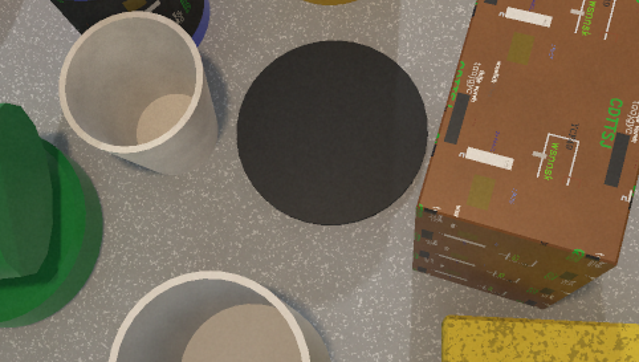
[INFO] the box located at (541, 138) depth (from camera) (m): 0.30
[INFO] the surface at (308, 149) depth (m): 0.47
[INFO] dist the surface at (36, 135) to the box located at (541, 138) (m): 0.23
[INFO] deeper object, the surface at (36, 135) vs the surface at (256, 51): surface at (256, 51)
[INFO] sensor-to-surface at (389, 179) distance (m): 0.46
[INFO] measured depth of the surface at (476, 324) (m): 0.42
